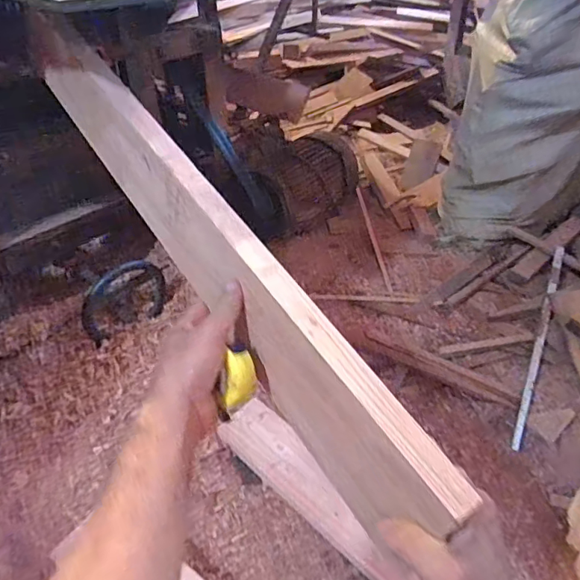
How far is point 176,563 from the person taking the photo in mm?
359

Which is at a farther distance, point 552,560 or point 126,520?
point 552,560

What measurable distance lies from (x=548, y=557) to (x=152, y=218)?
810mm

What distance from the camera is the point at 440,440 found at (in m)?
1.014

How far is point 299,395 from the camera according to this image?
445 millimetres

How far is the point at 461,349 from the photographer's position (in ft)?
3.601

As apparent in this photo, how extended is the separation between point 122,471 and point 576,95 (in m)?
1.160

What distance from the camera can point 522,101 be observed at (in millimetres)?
1086

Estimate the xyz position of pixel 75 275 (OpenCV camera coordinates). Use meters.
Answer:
(-0.490, -0.041, 1.214)

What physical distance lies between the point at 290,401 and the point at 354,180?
1.011 metres

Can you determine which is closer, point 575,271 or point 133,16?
point 133,16

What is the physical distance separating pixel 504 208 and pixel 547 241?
135 mm

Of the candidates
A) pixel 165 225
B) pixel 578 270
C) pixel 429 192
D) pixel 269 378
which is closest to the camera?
pixel 269 378

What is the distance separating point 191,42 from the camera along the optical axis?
3.633 feet

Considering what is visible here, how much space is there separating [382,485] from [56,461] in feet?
2.636

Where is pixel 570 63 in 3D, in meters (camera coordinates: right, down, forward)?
(0.622, -0.500, 0.999)

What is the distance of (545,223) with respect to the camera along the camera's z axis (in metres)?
1.249

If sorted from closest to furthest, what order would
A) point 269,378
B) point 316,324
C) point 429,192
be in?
point 316,324 < point 269,378 < point 429,192

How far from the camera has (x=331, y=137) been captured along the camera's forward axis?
52.19 inches

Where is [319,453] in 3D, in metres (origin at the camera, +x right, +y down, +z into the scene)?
(0.027, 0.138, 0.446)

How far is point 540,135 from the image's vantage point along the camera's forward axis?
44.17 inches

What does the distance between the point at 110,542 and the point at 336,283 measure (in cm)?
97.7

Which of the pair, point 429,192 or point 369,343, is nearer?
point 369,343
